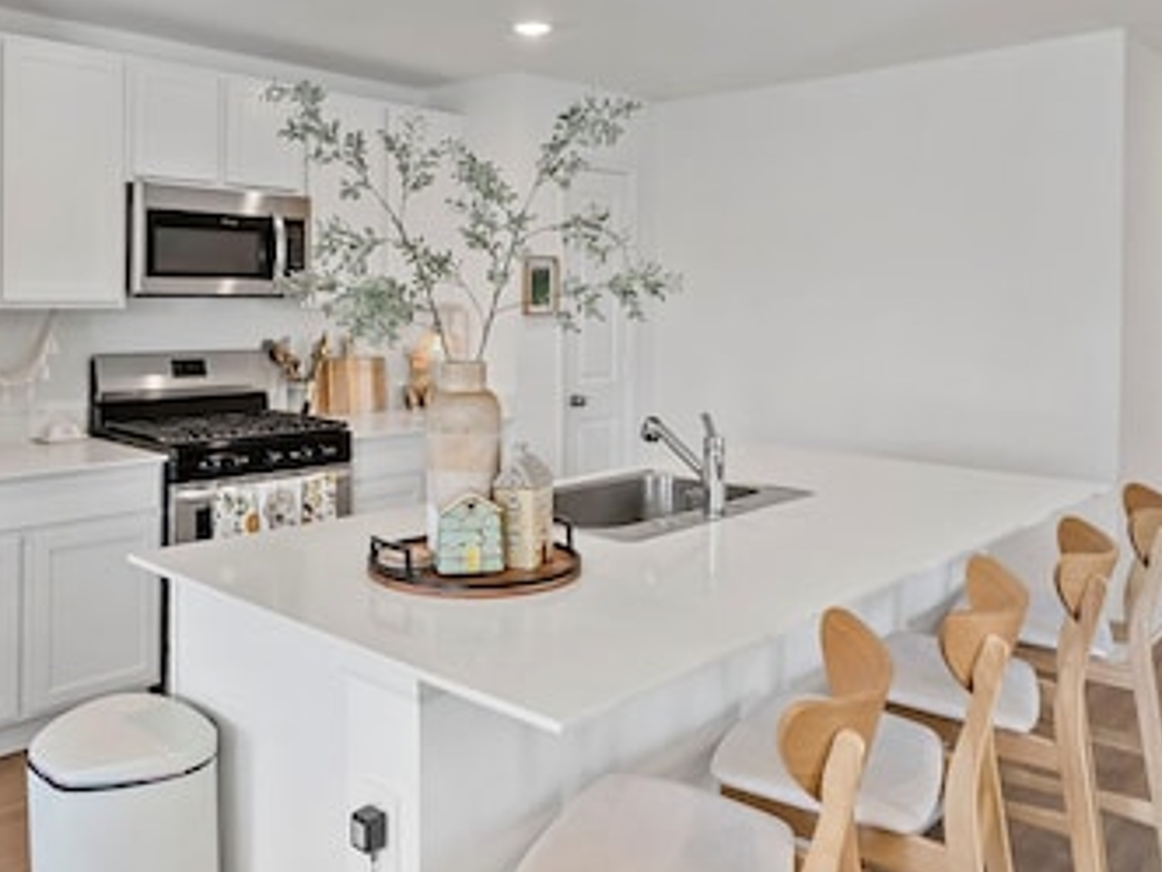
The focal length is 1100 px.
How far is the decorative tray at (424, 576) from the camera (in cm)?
196.9
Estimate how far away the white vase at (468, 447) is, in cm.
202.3
